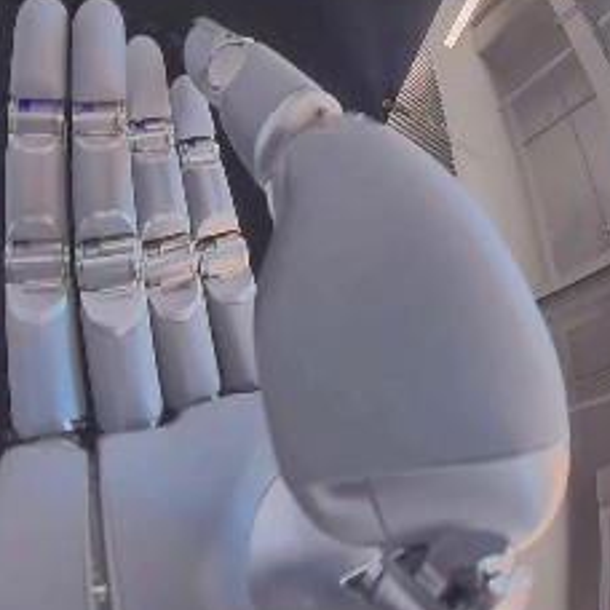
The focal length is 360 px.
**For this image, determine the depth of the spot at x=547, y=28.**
Maybe 1.943 metres.

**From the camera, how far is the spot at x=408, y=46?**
Roughly 1.088 metres from the viewpoint.

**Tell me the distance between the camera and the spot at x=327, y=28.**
Approximately 0.962 metres.

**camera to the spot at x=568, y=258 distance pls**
Roughly 2.061 metres.

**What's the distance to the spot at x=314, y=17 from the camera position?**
Approximately 0.924 metres.

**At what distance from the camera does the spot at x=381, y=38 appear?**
Approximately 1.040 metres.

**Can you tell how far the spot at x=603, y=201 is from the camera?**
Somewhere near 1.870 metres.

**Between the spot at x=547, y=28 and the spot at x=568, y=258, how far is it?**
That's roughly 1.344 metres.

